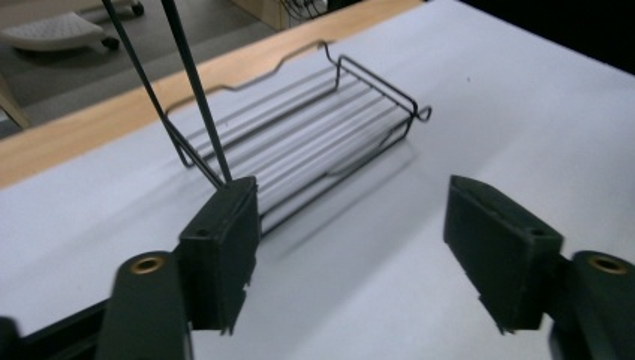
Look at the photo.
> Check the photo: how much farther is the point at (129, 33) than the point at (370, 107)? Measure in millimetres. Format: JSON
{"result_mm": 1224}
> depth from camera for the point at (500, 239)
Measure in millimetres. Format: JSON
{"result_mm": 73}
> For the point at (244, 117) and the point at (277, 326), whose distance to the camera is larger? Format: JSON
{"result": "point at (244, 117)"}
